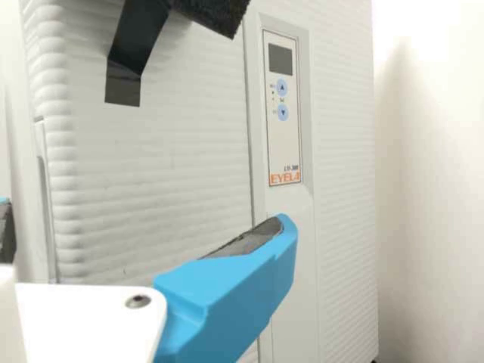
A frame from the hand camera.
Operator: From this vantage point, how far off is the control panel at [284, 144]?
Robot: From the viewpoint of this photo, the control panel at [284, 144] is 23.6 centimeters away.
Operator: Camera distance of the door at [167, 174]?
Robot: The camera is separated from the door at [167, 174] by 18.1 centimeters.
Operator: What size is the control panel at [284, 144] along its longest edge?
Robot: The longest side of the control panel at [284, 144] is approximately 10.4 centimeters.
